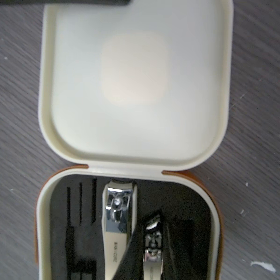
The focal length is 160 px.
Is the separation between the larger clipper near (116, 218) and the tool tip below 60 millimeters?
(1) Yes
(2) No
1
